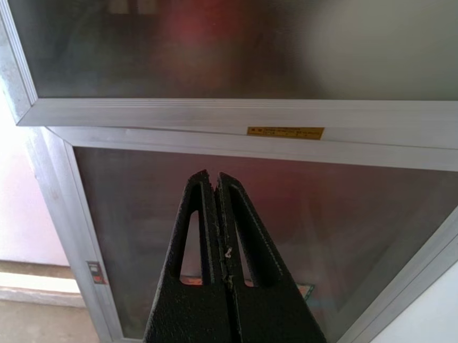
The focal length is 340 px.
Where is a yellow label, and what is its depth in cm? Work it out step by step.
Location: (284, 132)
Opposite edges: (247, 132), (323, 133)
Apparent size = √((323 - 247)² + (133 - 132)²) = 76 px
Real size ≈ 8.7 cm
Depth = focal length × real size / apparent size = 340 × 8.7 / 76 = 38.9 cm
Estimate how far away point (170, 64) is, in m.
0.366
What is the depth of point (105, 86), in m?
0.393
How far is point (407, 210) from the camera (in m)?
0.478
